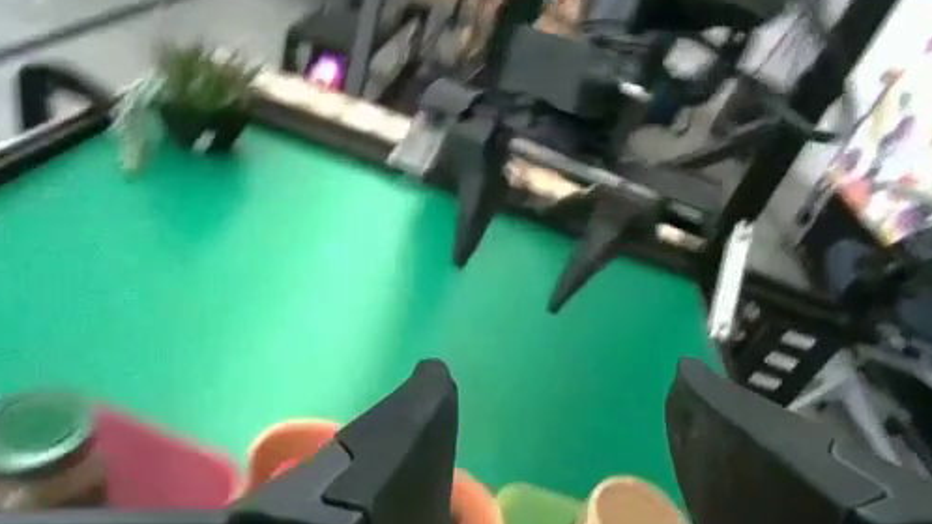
[request] Which is nearer the gripper: the dark-lidded jar, or the pink tray @ 167,476?
[reply] Of the two candidates, the dark-lidded jar and the pink tray @ 167,476, the one nearest the TCP is the dark-lidded jar.
